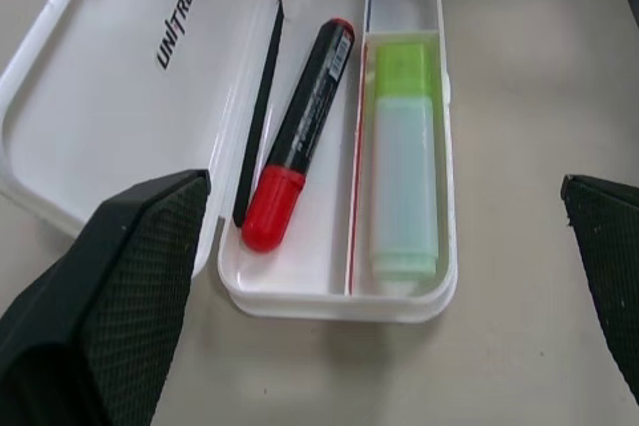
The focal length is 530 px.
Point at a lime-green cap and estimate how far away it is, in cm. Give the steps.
Pixel: (401, 60)
Edge pixels: (376, 70), (429, 70)
Size in the image = 429 - 376 = 53 px
True size ≈ 2.4 cm
Distance = focal length · true size / size in the image = 530 · 2.4 / 53 = 24.0 cm
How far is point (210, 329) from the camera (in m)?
0.19
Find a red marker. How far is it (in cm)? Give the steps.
Pixel: (283, 173)
Edge pixels: (281, 128), (317, 142)
Size in the image = √((317 - 281)² + (142 - 128)²) = 39 px
True size ≈ 1.6 cm
Distance = focal length · true size / size in the image = 530 · 1.6 / 39 = 21.7 cm
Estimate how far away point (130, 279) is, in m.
0.07
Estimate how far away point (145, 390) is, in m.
0.07
